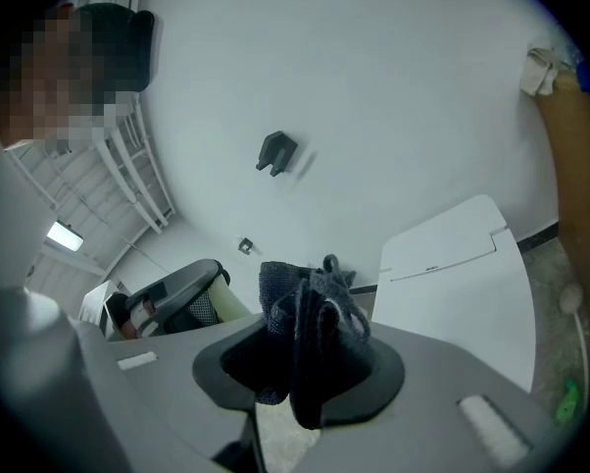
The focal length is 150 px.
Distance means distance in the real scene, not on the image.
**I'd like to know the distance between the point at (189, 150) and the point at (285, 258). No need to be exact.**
121 cm

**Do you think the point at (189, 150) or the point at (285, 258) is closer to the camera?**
the point at (189, 150)

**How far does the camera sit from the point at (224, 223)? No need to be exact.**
149 cm

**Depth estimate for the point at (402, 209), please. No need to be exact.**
51 cm

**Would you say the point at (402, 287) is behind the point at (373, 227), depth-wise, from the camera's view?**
no

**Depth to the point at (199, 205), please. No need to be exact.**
153 cm

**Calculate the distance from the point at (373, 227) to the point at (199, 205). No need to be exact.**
175 cm

